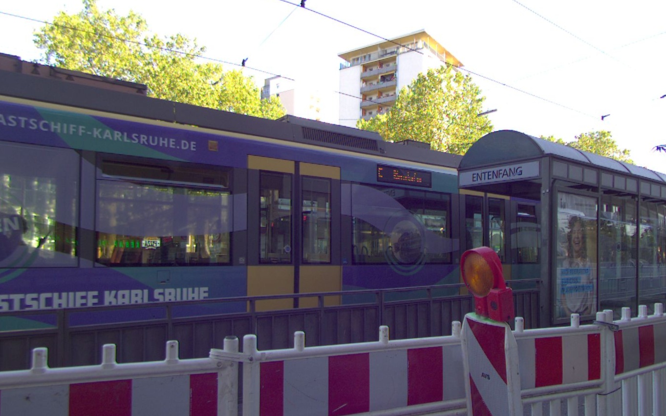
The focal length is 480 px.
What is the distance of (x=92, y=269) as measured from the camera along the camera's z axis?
5.41m

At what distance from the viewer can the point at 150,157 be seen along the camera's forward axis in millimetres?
5851

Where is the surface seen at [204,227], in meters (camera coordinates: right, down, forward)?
(-1.63, 0.25, 6.17)

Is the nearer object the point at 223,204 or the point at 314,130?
the point at 223,204

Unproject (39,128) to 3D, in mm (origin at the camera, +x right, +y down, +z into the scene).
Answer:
(-3126, -808, 5265)

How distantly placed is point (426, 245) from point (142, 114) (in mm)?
4927

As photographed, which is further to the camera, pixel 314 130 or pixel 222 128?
pixel 314 130

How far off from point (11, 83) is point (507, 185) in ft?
24.9

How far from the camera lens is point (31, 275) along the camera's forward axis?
16.6 ft

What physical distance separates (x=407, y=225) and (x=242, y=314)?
10.6 feet

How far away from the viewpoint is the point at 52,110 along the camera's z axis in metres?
5.37

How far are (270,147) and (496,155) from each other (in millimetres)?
3390

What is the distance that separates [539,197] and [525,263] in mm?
3700

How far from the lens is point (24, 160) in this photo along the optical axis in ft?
17.0

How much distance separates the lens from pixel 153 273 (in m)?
5.77

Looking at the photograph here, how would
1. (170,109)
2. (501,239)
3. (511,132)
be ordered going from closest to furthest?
(170,109), (511,132), (501,239)

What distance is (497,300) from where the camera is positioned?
19.7 ft

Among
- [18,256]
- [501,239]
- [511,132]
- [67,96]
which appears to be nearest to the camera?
[18,256]

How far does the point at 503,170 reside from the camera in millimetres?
7145

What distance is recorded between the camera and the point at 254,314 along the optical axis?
21.1 ft

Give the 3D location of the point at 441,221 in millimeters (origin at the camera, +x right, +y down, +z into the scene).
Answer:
(1973, 244, 8648)

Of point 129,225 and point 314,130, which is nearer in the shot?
point 129,225

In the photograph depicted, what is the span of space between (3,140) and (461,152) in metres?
6.13
